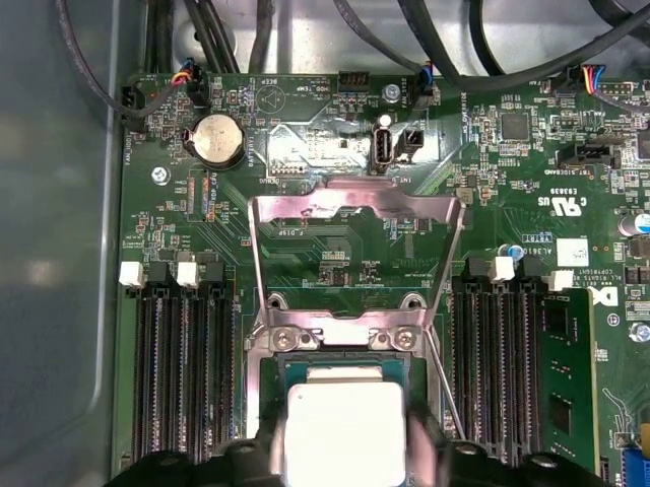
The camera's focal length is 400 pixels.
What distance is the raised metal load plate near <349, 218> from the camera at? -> 165 mm.
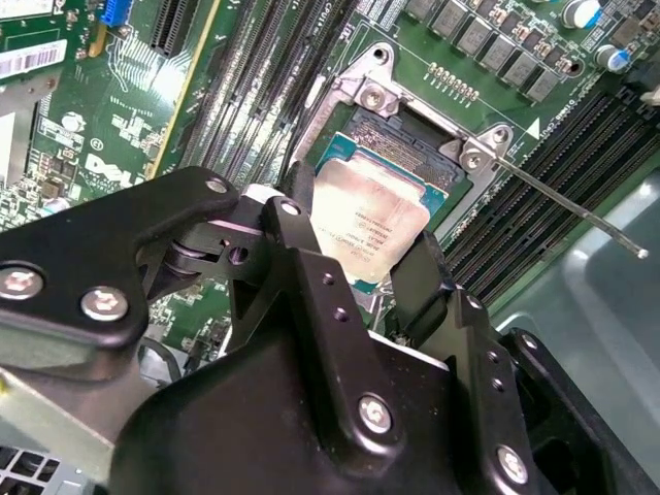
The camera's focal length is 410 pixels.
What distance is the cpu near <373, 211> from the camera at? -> 148 mm.
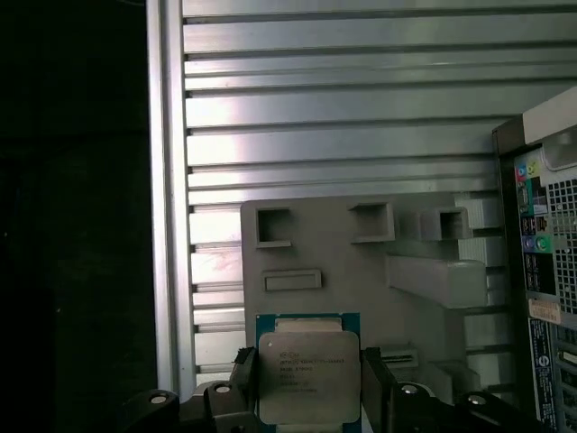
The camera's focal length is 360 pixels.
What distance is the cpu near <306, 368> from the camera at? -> 149 mm.
